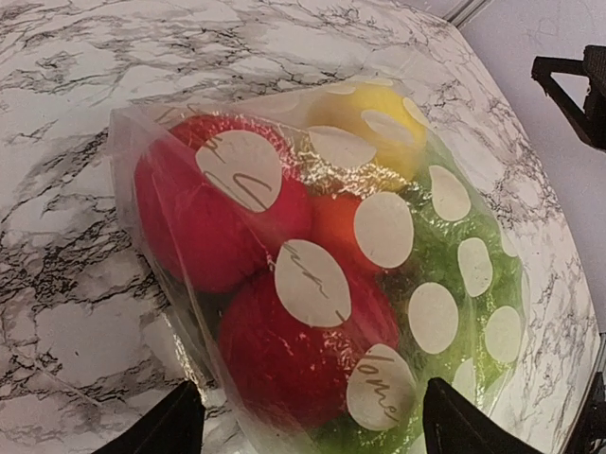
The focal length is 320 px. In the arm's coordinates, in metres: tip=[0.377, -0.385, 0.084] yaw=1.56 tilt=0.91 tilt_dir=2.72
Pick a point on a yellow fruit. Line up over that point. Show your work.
Yellow fruit: at (371, 113)
Where the gripper would land: (311, 399)
Error right in the picture: about 0.030 m
Error up in the picture: about 0.120 m
Picture right, in the arm's axes = (cos(yaw), sin(yaw)) = (cos(1.56), sin(1.56)) = (0.011, 1.000)
Picture up, in the arm's axes = (-sin(yaw), cos(yaw)) = (-1.000, 0.011)
Move = error right * picture right + error up * picture up = 0.030 * (0.011, 1.000) + 0.120 * (-1.000, 0.011) = (-0.120, 0.031) m
Goal = tip + move = (0.377, -0.385) + (-0.120, 0.031) = (0.257, -0.354) m
Length of the move = sqrt((-0.120)^2 + 0.031^2) = 0.124 m
Already lined up (within 0.02 m)? 0.124 >= 0.02, so no
